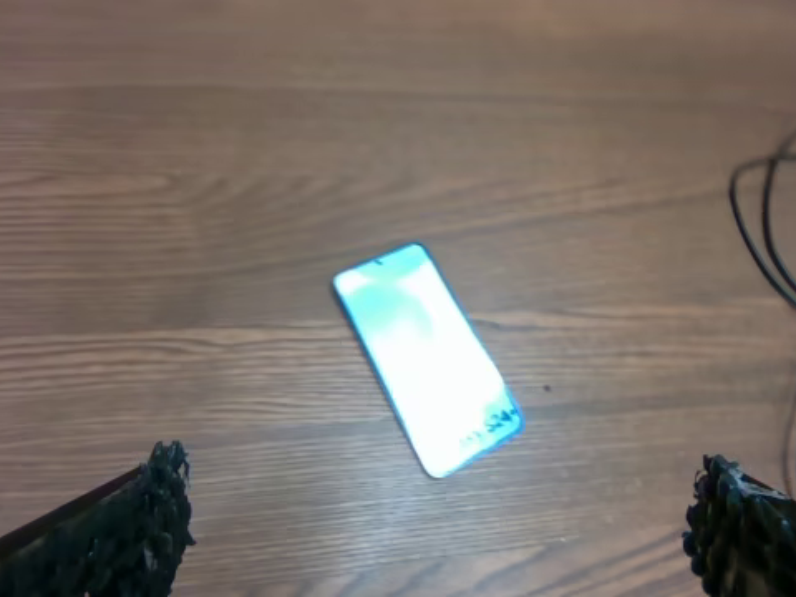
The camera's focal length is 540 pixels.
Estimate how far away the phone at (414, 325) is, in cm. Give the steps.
Actual span ≈ 15.7 cm
Opposite edges: (380, 256), (479, 455)
Apparent span = sqrt((479 - 380)^2 + (455 - 256)^2) = 222 px
Depth = focal length * actual span / apparent span = 540 * 15.7 / 222 = 38.2 cm
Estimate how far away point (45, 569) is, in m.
0.065
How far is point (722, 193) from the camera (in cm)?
49.8
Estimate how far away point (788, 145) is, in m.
0.540
